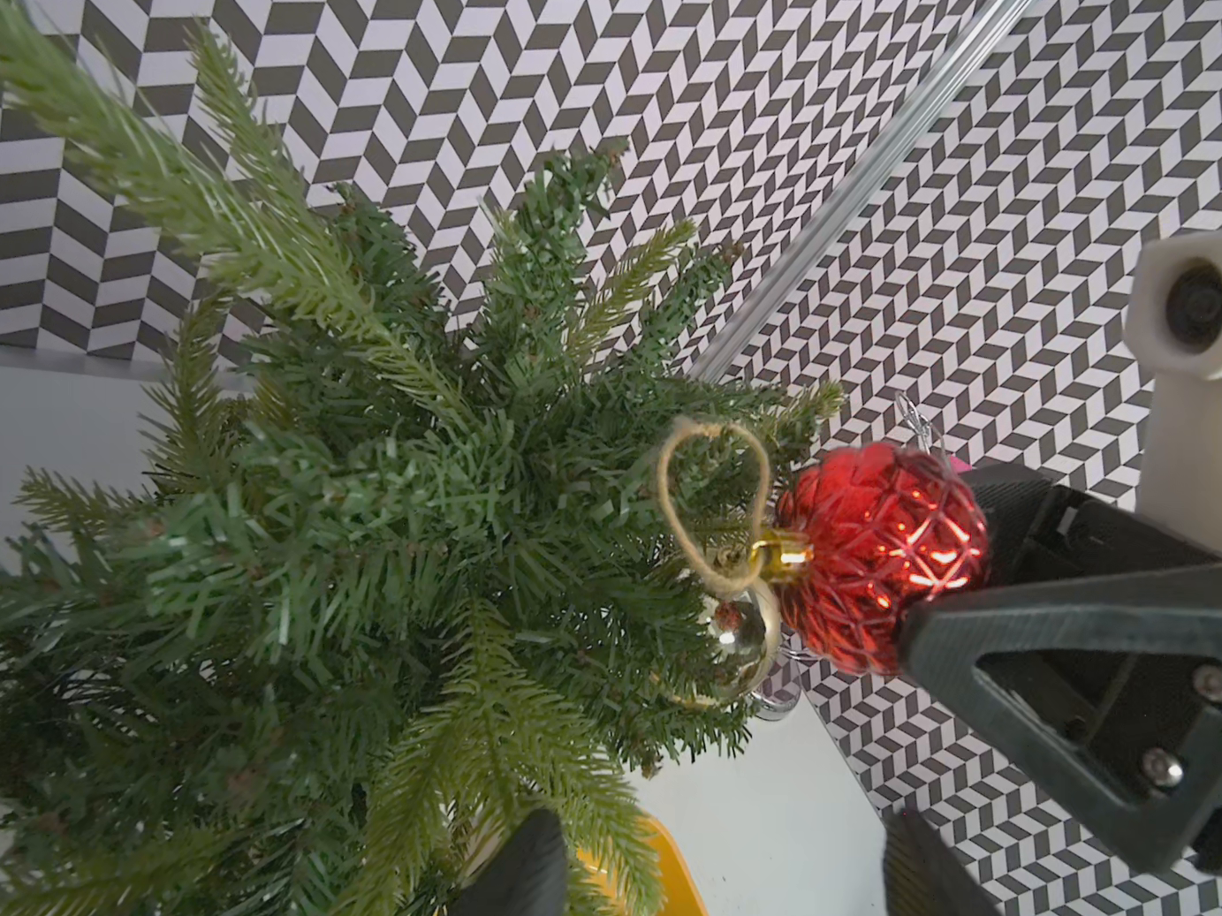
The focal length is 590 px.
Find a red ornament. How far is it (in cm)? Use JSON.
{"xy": [867, 561], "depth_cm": 13.1}
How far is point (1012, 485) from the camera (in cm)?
19.6
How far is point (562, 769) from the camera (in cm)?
16.7
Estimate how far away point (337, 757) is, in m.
0.14
